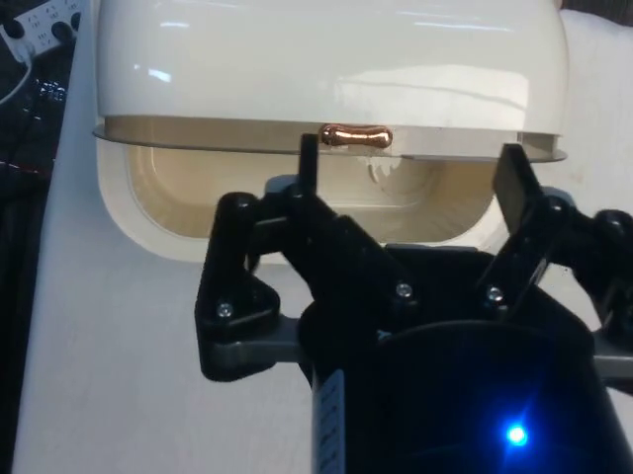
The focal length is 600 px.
I need the actual distance from pixel column 172, row 459 to pixel column 62, row 429, not the on-screen one. Use metres.
=> 0.125 m
Which lies at a shorter distance from the camera: pixel column 17, row 172 or pixel column 97, row 155?
=> pixel column 97, row 155
Where along the depth axis is pixel column 30, row 203, counting from the camera (metres)?
=> 1.245 m
